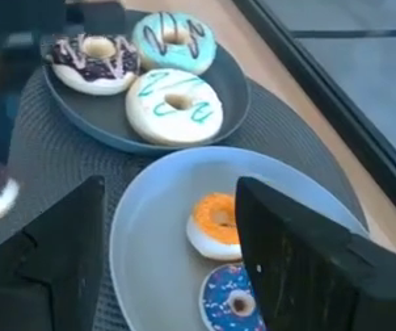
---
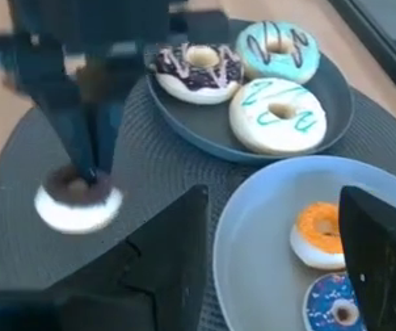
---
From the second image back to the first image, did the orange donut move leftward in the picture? yes
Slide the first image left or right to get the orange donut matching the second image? right
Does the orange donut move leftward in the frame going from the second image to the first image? yes
